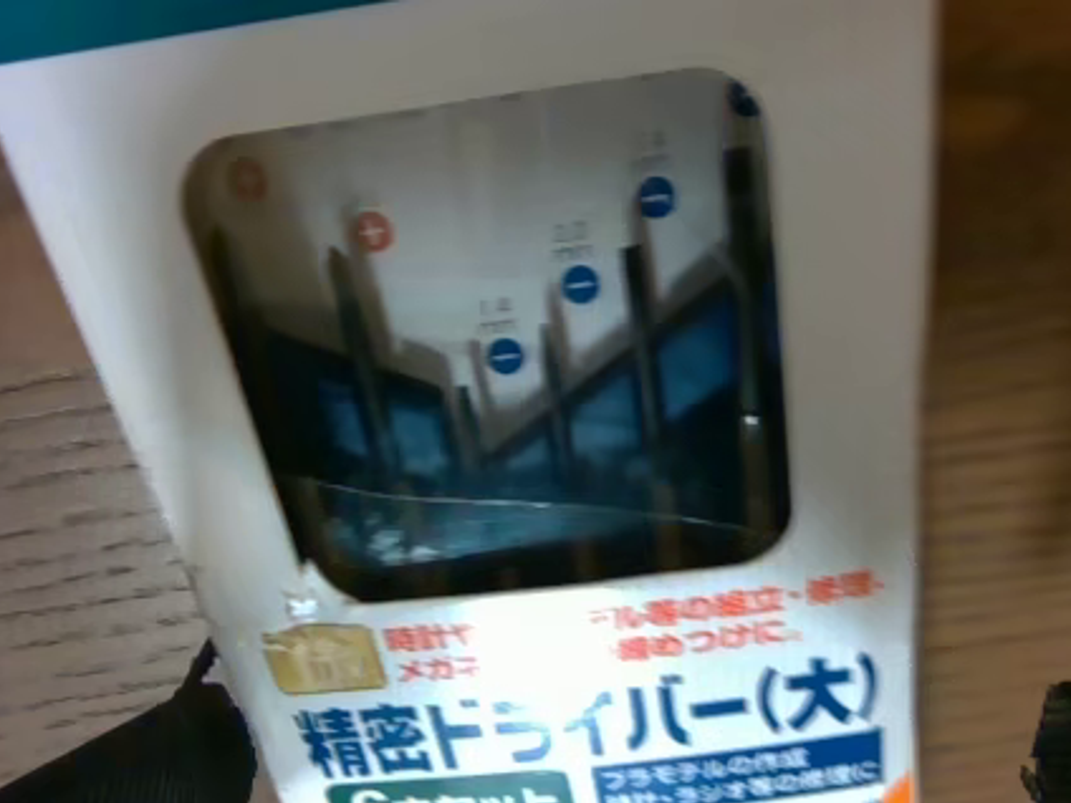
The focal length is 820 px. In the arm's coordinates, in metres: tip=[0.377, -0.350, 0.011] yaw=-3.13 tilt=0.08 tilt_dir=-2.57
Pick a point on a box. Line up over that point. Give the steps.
Box: at (486, 251)
Going straight down, the gripper lands at: (632, 751)
Offset right in the picture ≈ -0.014 m
Offset up in the picture ≈ 0.055 m
Picture right, in the arm's axes = (cos(yaw), sin(yaw)) = (cos(-3.13), sin(-3.13)) = (-1.000, -0.012)
Picture up, in the arm's axes = (-sin(yaw), cos(yaw)) = (0.012, -1.000)
Move = offset right * picture right + offset up * picture up = -0.014 * (-1.000, -0.012) + 0.055 * (0.012, -1.000) = (0.015, -0.055) m
Target = tip + move = (0.377, -0.350) + (0.015, -0.055) = (0.392, -0.405) m
Distance to move = sqrt(0.015^2 + (-0.055)^2) = 0.057 m
Lined up before the move (within 0.02 m)? 0.057 >= 0.02, so no
